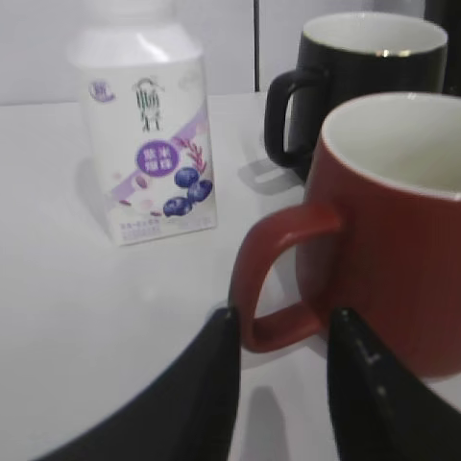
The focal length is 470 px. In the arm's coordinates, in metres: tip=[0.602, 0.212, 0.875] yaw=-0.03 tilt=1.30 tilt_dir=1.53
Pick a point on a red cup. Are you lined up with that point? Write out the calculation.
Red cup: pixel (427, 221)
Where the gripper would land, going straight down: below the image
Gap right in the image ≈ 0.042 m
Gap up in the image ≈ 0.035 m
Image right, in the arm's axes = (cos(yaw), sin(yaw)) = (cos(-0.03), sin(-0.03)) = (1.000, -0.030)
Image up, in the arm's axes = (-sin(yaw), cos(yaw)) = (0.030, 1.000)
Move = gap right × image right + gap up × image up = 0.042 × (1.000, -0.030) + 0.035 × (0.030, 1.000) = (0.043, 0.034) m
New position = tip + move = (0.602, 0.212) + (0.043, 0.034) = (0.645, 0.246) m
Length of the move = √(0.043² + 0.034²) = 0.055 m
Lined up (within 0.02 m)? 0.055 ≥ 0.02, so no
